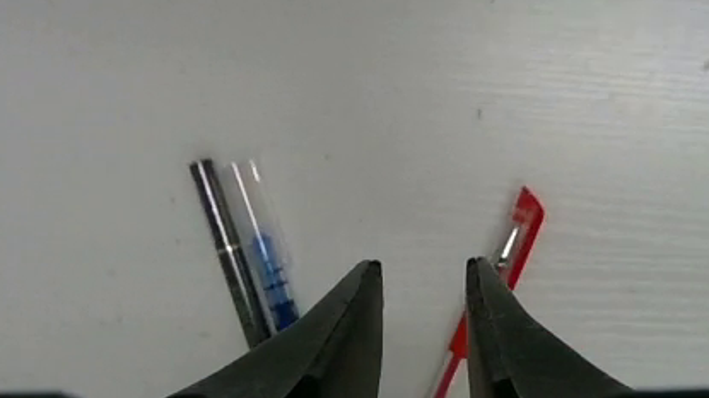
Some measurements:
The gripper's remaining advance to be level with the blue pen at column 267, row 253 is 6 cm.
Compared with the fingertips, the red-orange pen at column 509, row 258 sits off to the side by 3 cm to the right.
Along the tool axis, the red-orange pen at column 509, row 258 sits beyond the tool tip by 6 cm.
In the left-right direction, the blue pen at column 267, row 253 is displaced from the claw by 6 cm to the left.
